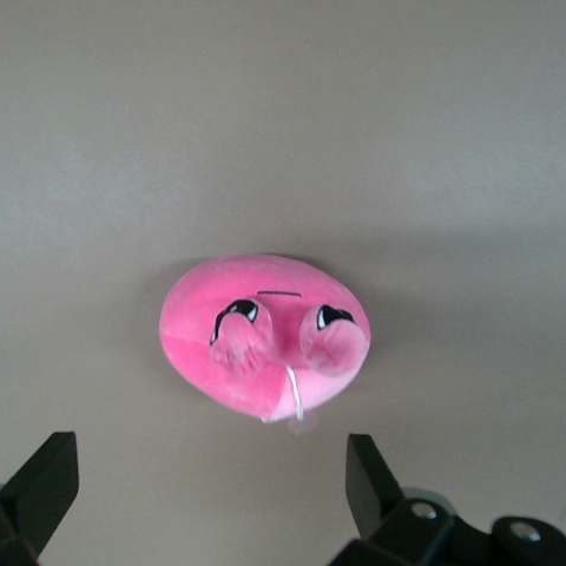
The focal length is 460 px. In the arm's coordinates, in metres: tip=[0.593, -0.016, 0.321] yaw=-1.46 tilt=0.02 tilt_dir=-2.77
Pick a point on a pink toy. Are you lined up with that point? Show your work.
Pink toy: pixel (262, 330)
Where the gripper would land: (224, 355)
Error right in the image: about 0.026 m
Error up in the image: about 0.017 m
Image right, in the arm's axes = (cos(yaw), sin(yaw)) = (cos(-1.46), sin(-1.46)) = (0.111, -0.994)
Image up, in the arm's axes = (-sin(yaw), cos(yaw)) = (0.994, 0.111)
Move = error right * image right + error up * image up = 0.026 * (0.111, -0.994) + 0.017 * (0.994, 0.111) = (0.020, -0.024) m
New position = tip + move = (0.593, -0.016) + (0.020, -0.024) = (0.613, -0.040) m
Length of the move = sqrt(0.020^2 + (-0.024)^2) = 0.031 m
Lined up (within 0.02 m)? 0.031 >= 0.02, so no
